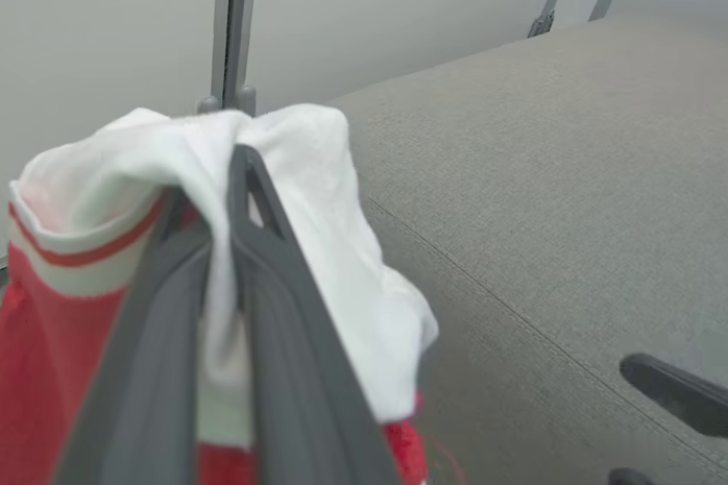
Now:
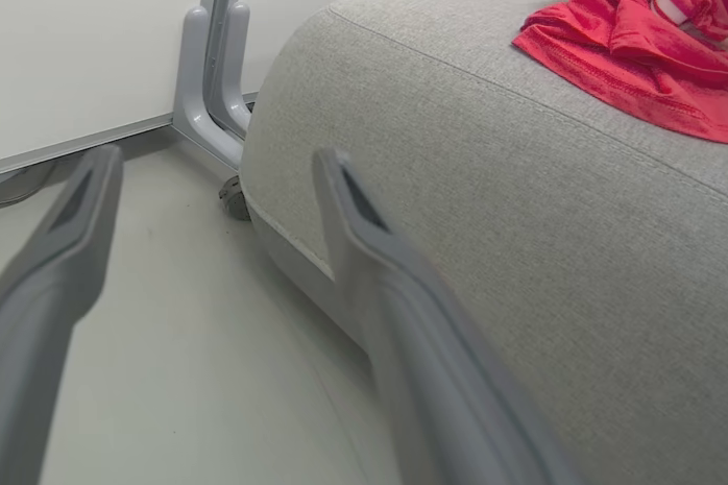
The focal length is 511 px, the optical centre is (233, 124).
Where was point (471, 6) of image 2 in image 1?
[398, 130]
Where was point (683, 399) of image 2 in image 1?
[505, 458]
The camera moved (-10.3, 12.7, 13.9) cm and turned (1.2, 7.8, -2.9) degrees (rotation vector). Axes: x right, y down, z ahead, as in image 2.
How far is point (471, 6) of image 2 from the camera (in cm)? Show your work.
In image 1: (398, 130)
Lens distortion: small
Without the rotation = (398, 130) rotated by (-1.2, -7.8, 2.9) degrees = (323, 147)
Shift in x = 323 - 471 = -148 px
Pixels from centre = 323 - 233 = 90 px
Depth = (focal length · move right - pixels from centre · move ahead) / shift = (511 · (-10.3) - 90 · 13.9) / (-148) = (-5263.3 - 1251) / (-148) = -6514.3 / (-148) = 44.0 cm
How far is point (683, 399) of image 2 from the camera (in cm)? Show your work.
In image 1: (505, 458)
Lens distortion: too large to triangulate
Depth by eye ≈ 26.8 cm
